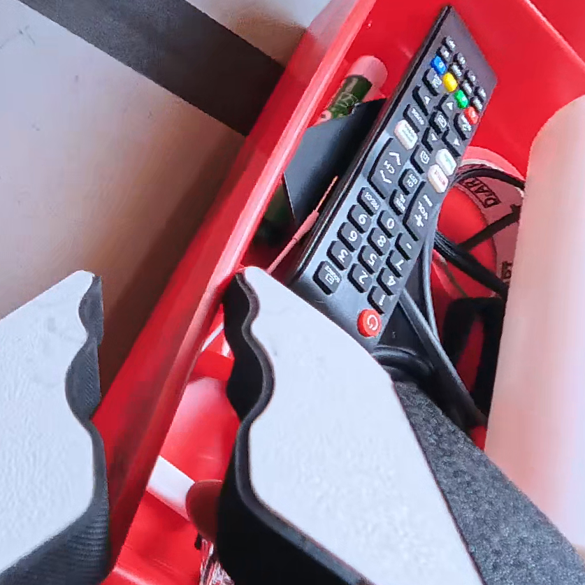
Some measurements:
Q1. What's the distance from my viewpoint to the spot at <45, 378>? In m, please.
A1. 0.086

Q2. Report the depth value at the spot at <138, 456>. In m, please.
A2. 0.119

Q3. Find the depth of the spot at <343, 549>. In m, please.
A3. 0.068

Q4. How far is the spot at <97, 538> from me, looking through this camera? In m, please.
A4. 0.067

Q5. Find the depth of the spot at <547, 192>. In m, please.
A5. 0.247

